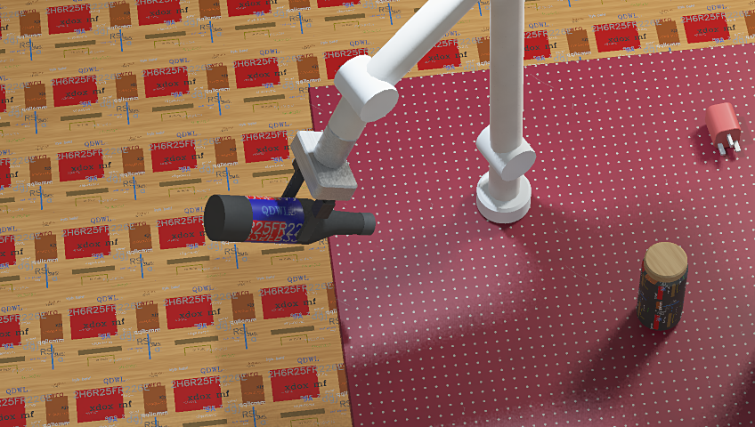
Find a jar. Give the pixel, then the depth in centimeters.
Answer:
(662, 286), 400.3 centimeters

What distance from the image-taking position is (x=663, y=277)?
3.99 meters

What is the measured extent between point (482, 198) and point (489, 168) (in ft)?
0.19

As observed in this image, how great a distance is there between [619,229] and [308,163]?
0.55 metres

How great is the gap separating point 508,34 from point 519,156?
0.892 ft

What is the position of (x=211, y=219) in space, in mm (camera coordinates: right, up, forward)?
(-213, -7, 3884)

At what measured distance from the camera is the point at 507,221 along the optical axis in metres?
4.19

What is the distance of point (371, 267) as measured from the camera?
4161 millimetres

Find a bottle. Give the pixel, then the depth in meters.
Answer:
[275,220], 3.888 meters

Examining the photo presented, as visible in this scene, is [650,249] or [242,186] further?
[242,186]

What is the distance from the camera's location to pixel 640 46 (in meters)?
5.19

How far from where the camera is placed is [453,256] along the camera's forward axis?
4170mm

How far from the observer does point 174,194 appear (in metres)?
5.03

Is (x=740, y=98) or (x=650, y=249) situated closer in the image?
(x=650, y=249)

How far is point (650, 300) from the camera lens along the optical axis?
4.04m

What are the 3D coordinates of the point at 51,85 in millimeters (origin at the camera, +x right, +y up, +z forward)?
(-555, 217, 5156)

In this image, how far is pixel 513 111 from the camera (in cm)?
400.4

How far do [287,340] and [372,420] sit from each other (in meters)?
0.86

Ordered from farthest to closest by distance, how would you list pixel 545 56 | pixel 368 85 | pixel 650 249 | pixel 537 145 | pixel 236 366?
pixel 545 56 → pixel 236 366 → pixel 537 145 → pixel 650 249 → pixel 368 85
